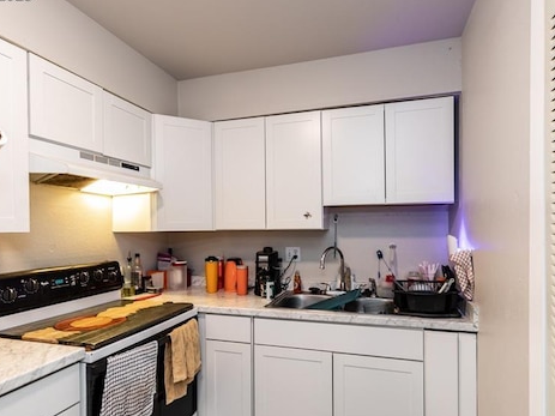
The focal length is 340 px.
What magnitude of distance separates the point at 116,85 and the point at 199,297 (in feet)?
4.70

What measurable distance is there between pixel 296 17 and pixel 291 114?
607 mm

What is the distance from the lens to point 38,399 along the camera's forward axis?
3.59ft

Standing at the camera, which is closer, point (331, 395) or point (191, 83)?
point (331, 395)

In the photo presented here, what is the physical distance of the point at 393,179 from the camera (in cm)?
218

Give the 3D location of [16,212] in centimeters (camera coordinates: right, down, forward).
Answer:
(-112, 2, 144)

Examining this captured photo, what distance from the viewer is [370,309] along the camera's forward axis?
2.19m

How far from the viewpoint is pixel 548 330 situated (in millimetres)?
966

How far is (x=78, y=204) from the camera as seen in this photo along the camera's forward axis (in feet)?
6.77

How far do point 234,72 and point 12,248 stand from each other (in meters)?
1.81

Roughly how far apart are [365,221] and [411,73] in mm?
990

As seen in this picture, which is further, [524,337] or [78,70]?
[78,70]

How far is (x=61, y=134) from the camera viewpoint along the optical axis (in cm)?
168

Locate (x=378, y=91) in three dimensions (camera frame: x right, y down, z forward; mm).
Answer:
(640, -733, 2253)

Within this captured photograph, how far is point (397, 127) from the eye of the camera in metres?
2.19

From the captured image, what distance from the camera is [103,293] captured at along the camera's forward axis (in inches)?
79.6

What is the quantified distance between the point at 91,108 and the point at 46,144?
37 cm

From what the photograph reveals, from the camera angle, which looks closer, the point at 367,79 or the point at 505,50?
the point at 505,50

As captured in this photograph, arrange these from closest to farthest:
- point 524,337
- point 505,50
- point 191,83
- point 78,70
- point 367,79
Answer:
1. point 524,337
2. point 505,50
3. point 78,70
4. point 367,79
5. point 191,83

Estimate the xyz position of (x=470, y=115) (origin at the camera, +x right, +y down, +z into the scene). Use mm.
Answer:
(1002, -472, 1839)

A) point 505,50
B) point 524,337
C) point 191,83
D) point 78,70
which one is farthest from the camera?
point 191,83

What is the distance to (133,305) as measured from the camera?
1.99 metres

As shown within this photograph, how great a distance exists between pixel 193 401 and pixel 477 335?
1.62 metres
